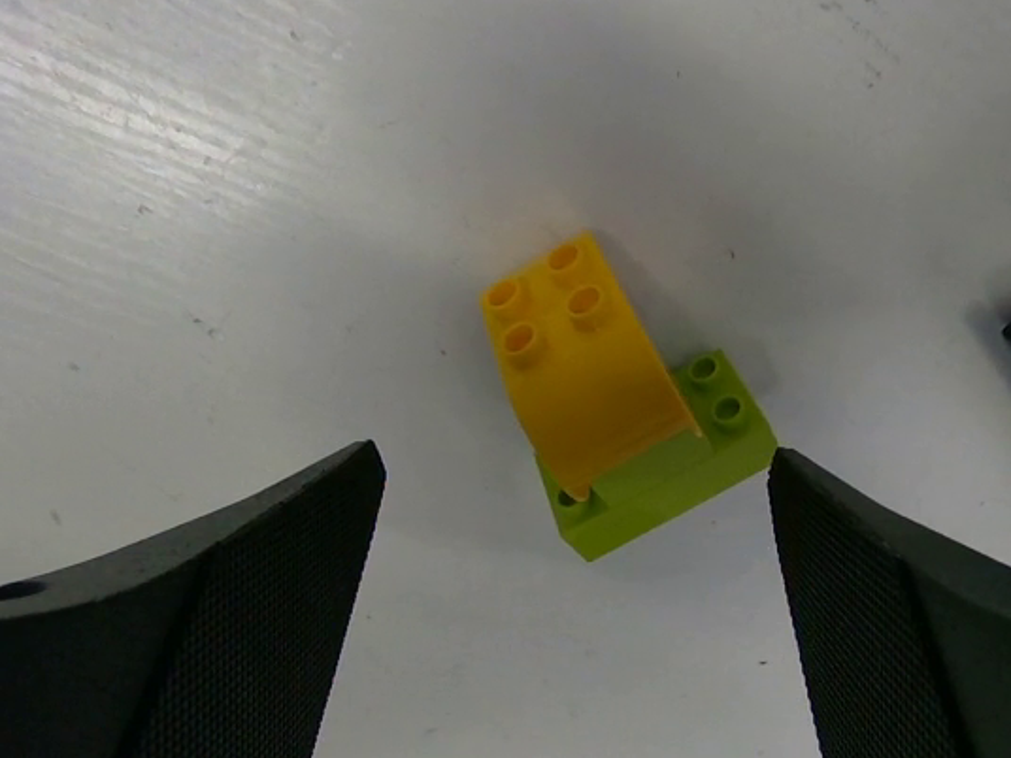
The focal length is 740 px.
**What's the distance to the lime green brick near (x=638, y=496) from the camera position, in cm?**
19.4 centimeters

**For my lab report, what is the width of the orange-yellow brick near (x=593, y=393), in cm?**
3.1 centimeters

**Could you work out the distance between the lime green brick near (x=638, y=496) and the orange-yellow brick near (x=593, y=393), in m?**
0.050 meters

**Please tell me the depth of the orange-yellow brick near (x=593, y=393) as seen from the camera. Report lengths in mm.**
154 millimeters

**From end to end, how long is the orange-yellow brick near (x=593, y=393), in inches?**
2.0 inches

